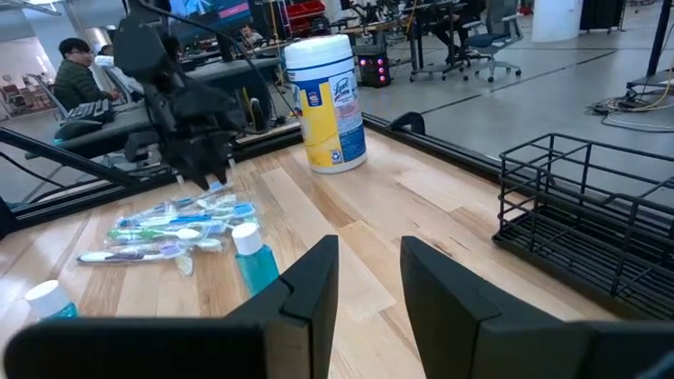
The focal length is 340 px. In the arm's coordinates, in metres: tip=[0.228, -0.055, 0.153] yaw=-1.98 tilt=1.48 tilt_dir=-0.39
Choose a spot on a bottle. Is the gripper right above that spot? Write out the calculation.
Bottle: at (256, 261)
Going straight down, the gripper lands: below the picture
Gap right in the picture ≈ -0.103 m
Gap up in the picture ≈ 0.156 m
Picture right, in the arm's axes = (cos(yaw), sin(yaw)) = (cos(-1.98), sin(-1.98)) = (-0.398, -0.917)
Picture up, in the arm's axes = (-sin(yaw), cos(yaw)) = (0.917, -0.398)
Move = gap right × picture right + gap up × picture up = -0.103 × (-0.398, -0.917) + 0.156 × (0.917, -0.398) = (0.184, 0.032) m
New position = tip + move = (0.228, -0.055) + (0.184, 0.032) = (0.412, -0.023) m
Distance to move = √(0.184² + 0.032²) = 0.187 m
Lined up (within 0.02 m)? 0.187 ≥ 0.02, so no
